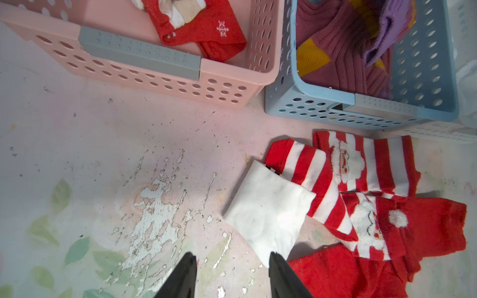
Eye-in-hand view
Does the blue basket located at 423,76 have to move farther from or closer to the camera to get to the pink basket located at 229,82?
Closer.
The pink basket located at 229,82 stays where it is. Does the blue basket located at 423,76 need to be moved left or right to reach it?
Left.
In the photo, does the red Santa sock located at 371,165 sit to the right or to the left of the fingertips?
Right.
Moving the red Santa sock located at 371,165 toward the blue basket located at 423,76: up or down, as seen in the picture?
Up.
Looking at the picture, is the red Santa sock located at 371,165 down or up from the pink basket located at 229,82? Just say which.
Down.
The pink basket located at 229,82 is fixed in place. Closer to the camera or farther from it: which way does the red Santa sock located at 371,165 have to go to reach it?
Closer.
